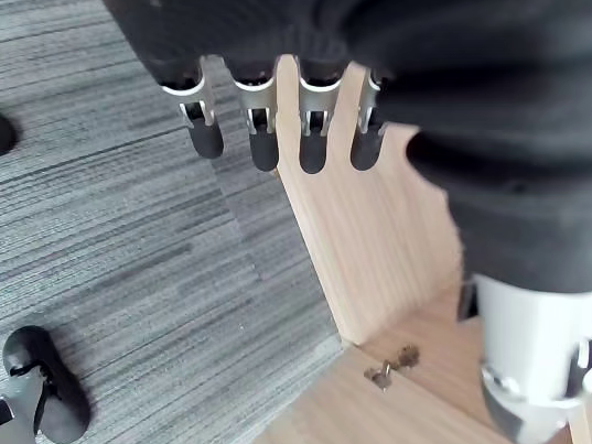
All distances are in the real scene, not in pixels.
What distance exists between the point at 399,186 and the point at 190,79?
2.043 feet

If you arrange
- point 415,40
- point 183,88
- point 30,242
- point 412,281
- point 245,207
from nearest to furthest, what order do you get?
point 415,40 → point 183,88 → point 30,242 → point 245,207 → point 412,281

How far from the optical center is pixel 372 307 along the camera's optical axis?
67.0 cm

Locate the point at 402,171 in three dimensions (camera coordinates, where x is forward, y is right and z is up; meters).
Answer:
(0.682, 0.219, 0.104)

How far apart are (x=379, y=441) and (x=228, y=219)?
16.61 inches

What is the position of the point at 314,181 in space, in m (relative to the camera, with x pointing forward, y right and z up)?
(0.608, 0.035, 0.074)

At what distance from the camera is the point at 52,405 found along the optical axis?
1.587ft

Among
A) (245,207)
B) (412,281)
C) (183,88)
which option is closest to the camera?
(183,88)

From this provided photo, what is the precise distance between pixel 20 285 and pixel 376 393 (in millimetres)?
565

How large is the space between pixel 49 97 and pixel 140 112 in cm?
12.1

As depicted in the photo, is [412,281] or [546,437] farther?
[412,281]

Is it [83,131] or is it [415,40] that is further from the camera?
[83,131]

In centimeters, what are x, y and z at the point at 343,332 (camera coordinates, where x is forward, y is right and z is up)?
(69.6, 10.0, -23.1)

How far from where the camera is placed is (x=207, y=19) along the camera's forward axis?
2.32 inches

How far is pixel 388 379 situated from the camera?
0.556 m

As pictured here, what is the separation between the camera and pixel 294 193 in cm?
62.5

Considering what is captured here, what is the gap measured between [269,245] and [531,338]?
602 mm

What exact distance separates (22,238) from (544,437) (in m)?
0.610

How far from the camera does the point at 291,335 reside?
66.8 centimetres

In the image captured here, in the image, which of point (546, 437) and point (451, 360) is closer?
point (546, 437)

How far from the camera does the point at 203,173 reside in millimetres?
590

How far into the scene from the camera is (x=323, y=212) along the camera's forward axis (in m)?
0.618

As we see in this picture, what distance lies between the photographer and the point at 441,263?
0.737 meters
